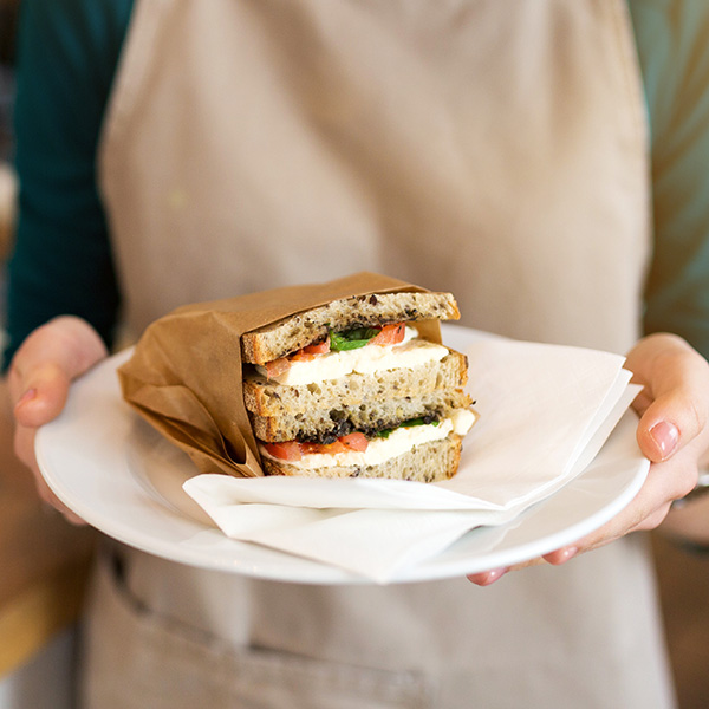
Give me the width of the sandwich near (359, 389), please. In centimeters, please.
around 10.1 cm
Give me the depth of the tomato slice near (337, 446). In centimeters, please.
around 45.2 cm
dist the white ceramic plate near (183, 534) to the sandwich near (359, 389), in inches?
around 4.7 in
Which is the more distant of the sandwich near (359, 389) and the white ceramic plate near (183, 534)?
the sandwich
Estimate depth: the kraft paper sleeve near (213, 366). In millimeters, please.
around 452 mm
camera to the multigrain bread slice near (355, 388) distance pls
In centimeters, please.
around 45.7 cm
